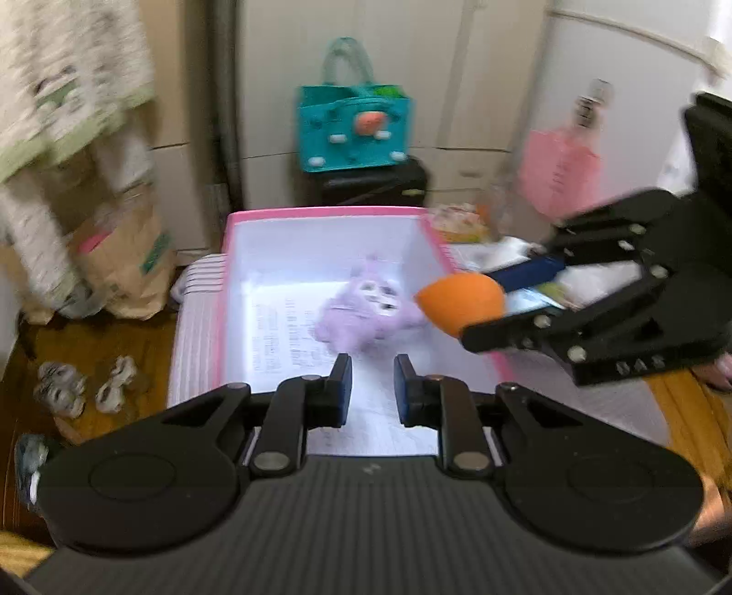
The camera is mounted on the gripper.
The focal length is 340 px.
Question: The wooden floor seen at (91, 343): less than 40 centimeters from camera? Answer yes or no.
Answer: No.

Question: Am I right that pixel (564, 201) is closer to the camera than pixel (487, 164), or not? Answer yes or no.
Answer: Yes.

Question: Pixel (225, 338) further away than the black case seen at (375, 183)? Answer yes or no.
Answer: No.

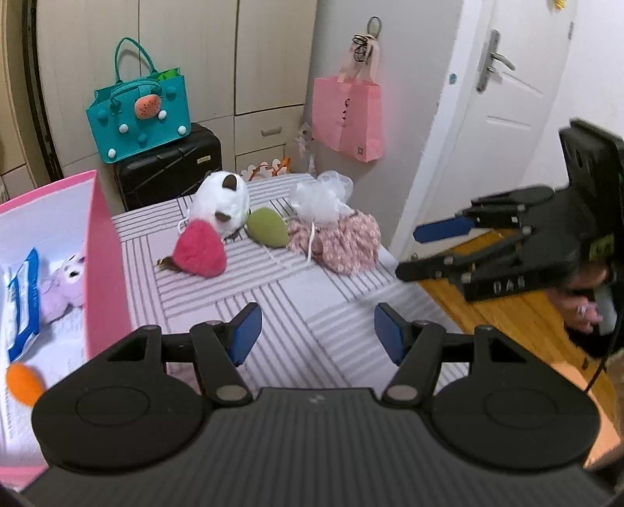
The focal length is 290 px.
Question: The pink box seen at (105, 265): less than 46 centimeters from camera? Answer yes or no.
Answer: Yes.

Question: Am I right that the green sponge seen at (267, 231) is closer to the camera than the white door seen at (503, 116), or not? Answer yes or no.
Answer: Yes.

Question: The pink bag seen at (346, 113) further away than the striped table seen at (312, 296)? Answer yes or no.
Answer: Yes.

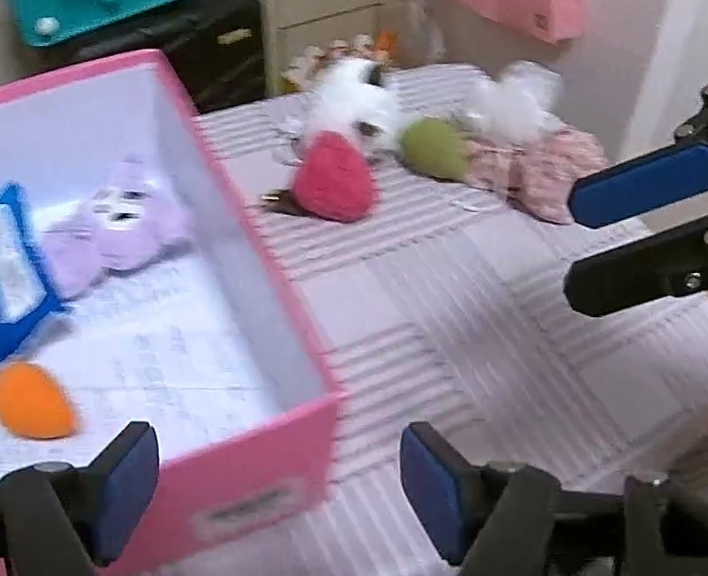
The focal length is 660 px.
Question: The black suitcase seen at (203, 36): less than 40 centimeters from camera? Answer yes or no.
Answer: No.

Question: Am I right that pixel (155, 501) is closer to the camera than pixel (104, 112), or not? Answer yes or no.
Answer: Yes.

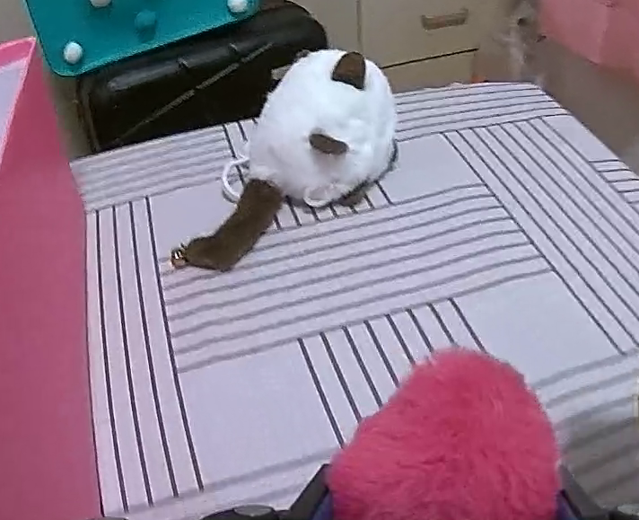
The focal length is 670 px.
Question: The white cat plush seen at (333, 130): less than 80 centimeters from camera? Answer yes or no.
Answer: Yes.

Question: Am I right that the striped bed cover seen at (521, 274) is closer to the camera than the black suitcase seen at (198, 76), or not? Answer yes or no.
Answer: Yes.

